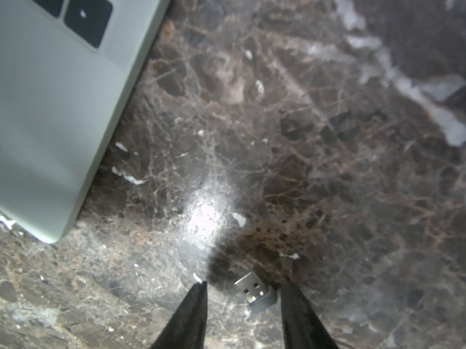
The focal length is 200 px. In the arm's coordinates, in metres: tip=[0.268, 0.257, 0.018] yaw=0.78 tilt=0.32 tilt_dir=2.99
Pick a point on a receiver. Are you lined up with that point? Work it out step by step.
Receiver: pixel (252, 291)
Going straight down, the gripper lands at: (244, 282)
Error right in the picture ≈ 0.004 m
Error up in the picture ≈ -0.004 m
Picture right, in the arm's axes = (cos(yaw), sin(yaw)) = (cos(0.78), sin(0.78)) = (0.711, 0.703)
Picture up, in the arm's axes = (-sin(yaw), cos(yaw)) = (-0.703, 0.711)
Move = error right × picture right + error up × picture up = 0.004 × (0.711, 0.703) + (-0.004) × (-0.703, 0.711) = (0.006, 0.000) m
Goal = tip + move = (0.268, 0.257) + (0.006, 0.000) = (0.274, 0.257) m
Distance to move = √(0.006² + 0.000²) = 0.006 m
Lined up (within 0.02 m)? 0.006 < 0.02, so yes
